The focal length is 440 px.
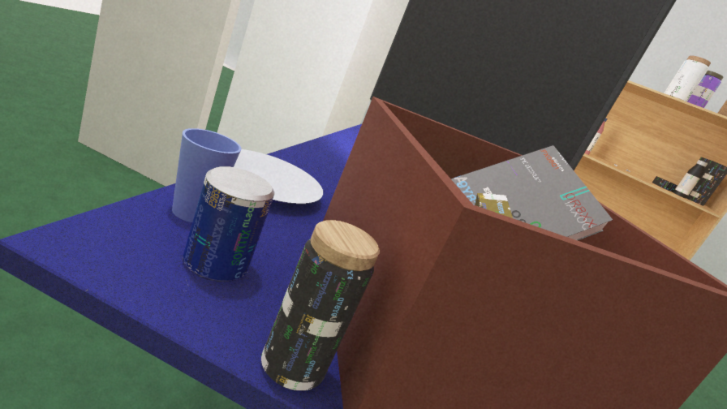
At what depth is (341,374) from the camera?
0.420 meters

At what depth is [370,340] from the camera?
37.9 centimetres

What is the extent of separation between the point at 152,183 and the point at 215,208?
178.8 centimetres

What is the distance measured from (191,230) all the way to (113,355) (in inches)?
35.00

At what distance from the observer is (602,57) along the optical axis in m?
0.700

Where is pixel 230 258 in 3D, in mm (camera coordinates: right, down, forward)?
(-143, 58, 469)

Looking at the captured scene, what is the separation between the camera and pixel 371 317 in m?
0.393

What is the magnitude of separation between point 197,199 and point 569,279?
1.420ft

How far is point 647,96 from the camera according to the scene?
1.715 meters

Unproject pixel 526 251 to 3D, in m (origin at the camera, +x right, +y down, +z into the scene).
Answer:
(0.118, 0.034, 0.316)

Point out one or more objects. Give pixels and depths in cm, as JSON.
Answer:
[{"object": "can", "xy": [227, 223], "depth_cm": 45.0}, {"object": "monitor", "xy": [518, 66], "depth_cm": 82.4}, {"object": "cup", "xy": [199, 165], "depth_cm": 53.3}, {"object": "jar", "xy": [319, 304], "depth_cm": 34.9}]

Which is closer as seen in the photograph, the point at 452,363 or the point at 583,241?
the point at 452,363

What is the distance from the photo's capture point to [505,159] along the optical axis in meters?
0.713

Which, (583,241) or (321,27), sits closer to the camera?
(583,241)

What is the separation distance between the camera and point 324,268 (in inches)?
13.39

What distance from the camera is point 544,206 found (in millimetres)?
499

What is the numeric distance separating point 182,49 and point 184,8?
6.27 inches

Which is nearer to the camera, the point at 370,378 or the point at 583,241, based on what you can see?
the point at 370,378
